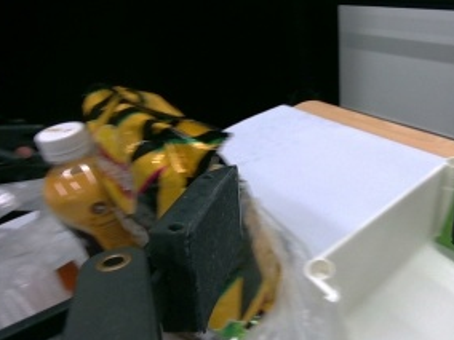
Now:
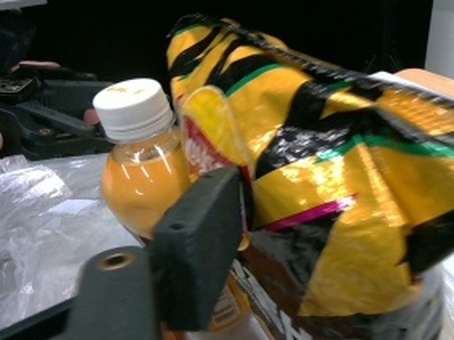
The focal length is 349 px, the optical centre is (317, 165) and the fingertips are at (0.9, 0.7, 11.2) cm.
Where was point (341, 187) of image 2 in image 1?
[162, 162]
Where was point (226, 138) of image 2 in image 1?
[116, 150]
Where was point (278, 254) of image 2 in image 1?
[144, 201]
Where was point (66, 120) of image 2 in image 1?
[0, 153]
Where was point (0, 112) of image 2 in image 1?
out of view
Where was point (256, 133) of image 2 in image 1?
[127, 145]
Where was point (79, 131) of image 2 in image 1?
[11, 160]
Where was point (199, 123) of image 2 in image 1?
[103, 145]
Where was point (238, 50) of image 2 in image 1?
[121, 105]
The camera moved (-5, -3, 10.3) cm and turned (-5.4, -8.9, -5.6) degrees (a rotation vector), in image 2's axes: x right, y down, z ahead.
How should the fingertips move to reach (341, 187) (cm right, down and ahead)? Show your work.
Same point in image 1: (162, 162)
Lens distortion: small
Without the rotation = (162, 162) rotated by (5.4, 8.9, 5.6) degrees = (225, 118)
Disparity in x = 225 − 341 = -116 px
Pixels from centre = 225 − 317 = -92 px
Depth = (focal length × move right − pixels from centre × move ahead) ÷ disparity = (349 × (-5) − (-92) × 10.3) ÷ (-116) = (-1745 − (-947.6)) ÷ (-116) = -797.4 ÷ (-116) = 6.9 cm
Right of the camera = (x − centre x) × depth ÷ focal length = (341 − 317) × 6.9 ÷ 349 = 0.5 cm
Down from the camera = (y − centre y) × depth ÷ focal length = (187 − 165) × 6.9 ÷ 349 = 0.4 cm
From the fingertips = (right, down, depth) − fingertips = (0.5, 0.4, 6.9) − (0.9, 0.7, 11.2) = (-0.4, -0.3, -4.3) cm
Is that point where the fingertips would close? maybe
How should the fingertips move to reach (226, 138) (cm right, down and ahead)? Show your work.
Same point in image 1: (116, 150)
Lens distortion: too large to triangulate
Estimated depth ≈ 8.9 cm
Right of the camera = (x − centre x) × depth ÷ focal length = (226 − 317) × 8.9 ÷ 349 = -2.3 cm
Down from the camera = (y − centre y) × depth ÷ focal length = (138 − 165) × 8.9 ÷ 349 = -0.7 cm
From the fingertips = (right, down, depth) − fingertips = (-2.3, -0.7, 8.9) − (0.9, 0.7, 11.2) = (-3.2, -1.4, -2.3) cm
Is that point where the fingertips would close? no
